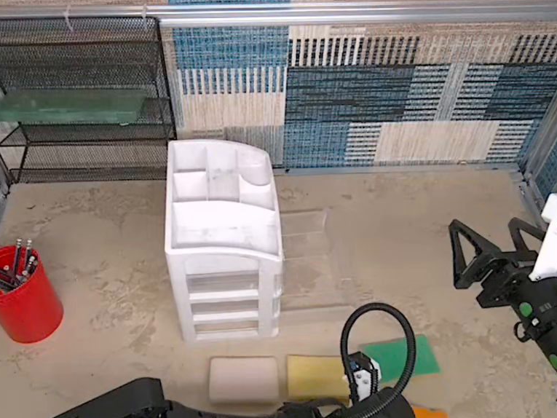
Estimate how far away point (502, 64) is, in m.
1.078
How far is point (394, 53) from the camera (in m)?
1.058
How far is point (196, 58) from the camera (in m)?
1.057
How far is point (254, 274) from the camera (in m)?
0.823
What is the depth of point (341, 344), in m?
0.753
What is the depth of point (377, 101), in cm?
114.3
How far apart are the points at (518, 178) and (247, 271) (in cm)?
76.3
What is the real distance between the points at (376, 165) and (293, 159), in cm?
19.4
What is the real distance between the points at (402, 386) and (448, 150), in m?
0.780
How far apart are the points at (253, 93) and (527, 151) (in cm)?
63.6
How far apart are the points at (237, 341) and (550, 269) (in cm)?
53.7
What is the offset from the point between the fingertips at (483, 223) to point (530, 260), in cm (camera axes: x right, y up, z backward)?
1.0, -3.9, 9.3
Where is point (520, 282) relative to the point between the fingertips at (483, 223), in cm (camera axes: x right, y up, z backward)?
0.4, -6.3, 8.2
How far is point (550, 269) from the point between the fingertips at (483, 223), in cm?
10.4
